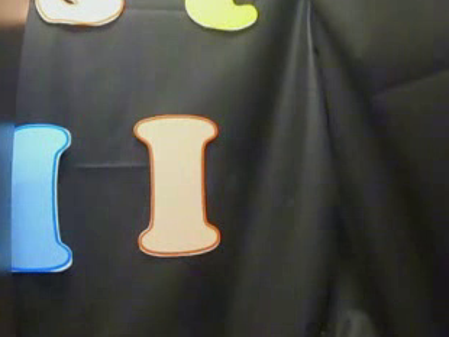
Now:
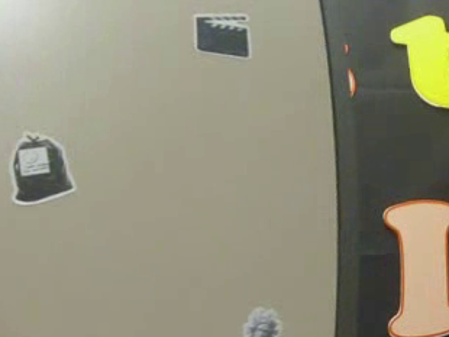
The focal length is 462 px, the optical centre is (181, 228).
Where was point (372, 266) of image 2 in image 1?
[124, 178]
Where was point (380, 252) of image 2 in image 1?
[131, 164]
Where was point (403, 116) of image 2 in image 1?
[171, 35]
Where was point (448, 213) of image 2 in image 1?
[205, 129]
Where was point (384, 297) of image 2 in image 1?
[136, 210]
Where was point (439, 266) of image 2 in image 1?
[193, 182]
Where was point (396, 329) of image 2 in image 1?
[146, 243]
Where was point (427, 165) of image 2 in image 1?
[190, 82]
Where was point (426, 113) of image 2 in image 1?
[196, 33]
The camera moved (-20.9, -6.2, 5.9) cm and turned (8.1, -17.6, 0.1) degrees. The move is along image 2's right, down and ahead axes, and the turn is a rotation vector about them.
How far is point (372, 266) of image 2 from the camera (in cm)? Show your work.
Same point in image 1: (124, 178)
Lens distortion: too large to triangulate
Depth ≈ 84.1 cm
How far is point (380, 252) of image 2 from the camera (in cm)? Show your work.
Same point in image 1: (131, 164)
Lens distortion: too large to triangulate
Depth ≈ 84.3 cm
